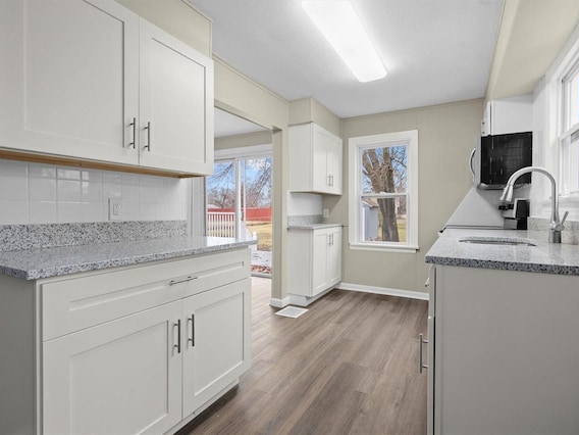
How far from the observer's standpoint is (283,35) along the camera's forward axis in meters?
2.38

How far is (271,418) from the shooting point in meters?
1.70

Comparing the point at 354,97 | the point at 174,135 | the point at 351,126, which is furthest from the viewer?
the point at 351,126

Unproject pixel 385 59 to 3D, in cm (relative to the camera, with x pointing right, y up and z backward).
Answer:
(85, 138, -275)

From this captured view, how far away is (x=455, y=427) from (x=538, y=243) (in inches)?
44.0

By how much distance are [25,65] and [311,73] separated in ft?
7.61

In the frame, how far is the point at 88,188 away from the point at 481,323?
1.93 m

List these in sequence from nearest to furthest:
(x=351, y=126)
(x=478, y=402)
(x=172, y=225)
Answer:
(x=478, y=402), (x=172, y=225), (x=351, y=126)

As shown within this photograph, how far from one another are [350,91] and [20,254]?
3202mm

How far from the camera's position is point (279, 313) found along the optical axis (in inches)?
136

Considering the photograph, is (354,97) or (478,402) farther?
(354,97)

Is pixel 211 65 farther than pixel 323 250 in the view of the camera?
No

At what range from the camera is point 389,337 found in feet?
9.15

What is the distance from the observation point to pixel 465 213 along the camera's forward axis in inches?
128

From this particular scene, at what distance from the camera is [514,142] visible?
2.62 m

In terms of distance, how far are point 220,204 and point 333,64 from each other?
3.64m

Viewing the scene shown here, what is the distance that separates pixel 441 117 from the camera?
390cm

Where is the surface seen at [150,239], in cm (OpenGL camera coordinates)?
(-89, -14, -202)

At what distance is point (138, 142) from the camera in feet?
5.36

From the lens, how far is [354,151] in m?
4.46

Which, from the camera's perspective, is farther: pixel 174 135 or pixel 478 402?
pixel 174 135

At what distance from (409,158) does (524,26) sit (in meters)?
2.39

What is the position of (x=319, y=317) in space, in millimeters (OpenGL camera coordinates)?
(321, -1057, -3342)
